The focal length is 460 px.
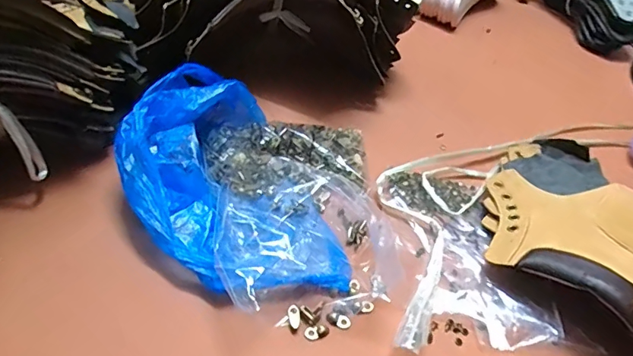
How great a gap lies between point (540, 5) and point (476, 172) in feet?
1.55

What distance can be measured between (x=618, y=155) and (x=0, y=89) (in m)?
0.62

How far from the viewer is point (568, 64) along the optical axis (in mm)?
704

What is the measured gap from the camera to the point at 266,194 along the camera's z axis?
433 millimetres

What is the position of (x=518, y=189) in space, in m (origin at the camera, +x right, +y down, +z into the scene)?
(0.191, 0.011, 0.453)

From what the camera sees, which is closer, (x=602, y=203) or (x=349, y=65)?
(x=602, y=203)

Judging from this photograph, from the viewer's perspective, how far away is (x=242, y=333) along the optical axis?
13.49 inches

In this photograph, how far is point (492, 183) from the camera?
18.31 inches

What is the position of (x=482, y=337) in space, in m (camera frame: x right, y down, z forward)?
(0.125, 0.121, 0.361)

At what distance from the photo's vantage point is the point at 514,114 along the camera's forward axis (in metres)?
0.69

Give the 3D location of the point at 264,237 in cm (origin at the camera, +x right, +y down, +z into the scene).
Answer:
(-4.7, 5.2, 40.0)

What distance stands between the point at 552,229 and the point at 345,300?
187mm

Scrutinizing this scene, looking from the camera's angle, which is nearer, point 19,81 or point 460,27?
point 19,81

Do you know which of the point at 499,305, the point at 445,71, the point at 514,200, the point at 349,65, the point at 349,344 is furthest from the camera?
the point at 445,71

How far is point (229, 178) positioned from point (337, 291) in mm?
151

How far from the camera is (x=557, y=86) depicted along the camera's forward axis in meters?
0.70

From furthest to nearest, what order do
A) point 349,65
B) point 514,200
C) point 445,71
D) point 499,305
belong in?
1. point 445,71
2. point 349,65
3. point 514,200
4. point 499,305

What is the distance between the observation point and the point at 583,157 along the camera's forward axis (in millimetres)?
501

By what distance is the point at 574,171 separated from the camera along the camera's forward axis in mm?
463

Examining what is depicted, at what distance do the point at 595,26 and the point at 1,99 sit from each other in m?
0.76

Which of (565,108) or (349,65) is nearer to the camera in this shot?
(349,65)

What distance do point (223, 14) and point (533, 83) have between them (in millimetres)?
477

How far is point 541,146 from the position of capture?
0.52m
